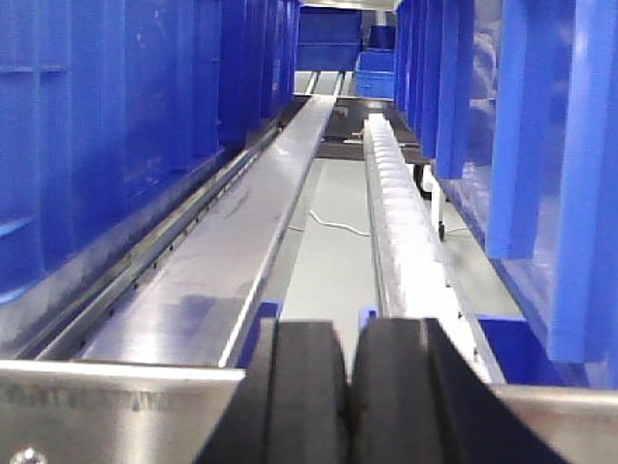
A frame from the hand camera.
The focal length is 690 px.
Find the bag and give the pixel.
not in view

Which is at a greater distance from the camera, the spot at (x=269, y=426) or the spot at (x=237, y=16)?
the spot at (x=237, y=16)

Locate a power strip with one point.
not in this picture

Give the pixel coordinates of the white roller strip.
(x=401, y=227)

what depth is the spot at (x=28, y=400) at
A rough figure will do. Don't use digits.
nineteen centimetres

